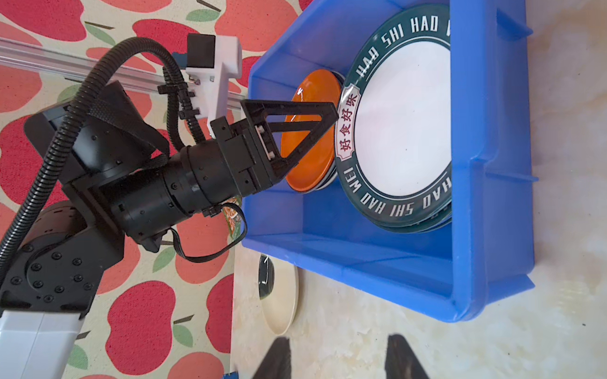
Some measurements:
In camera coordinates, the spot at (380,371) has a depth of 33.2 centimetres.
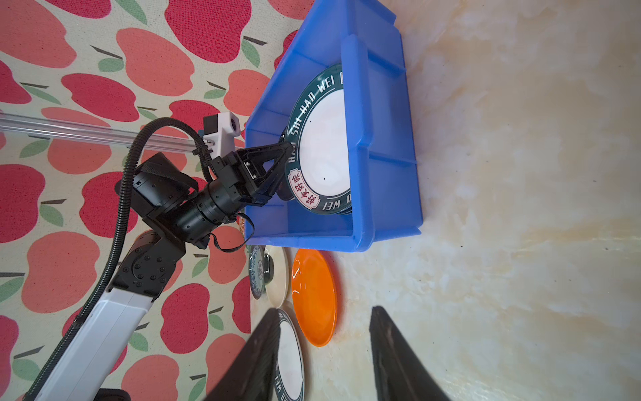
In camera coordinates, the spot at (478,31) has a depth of 19.4 centimetres.
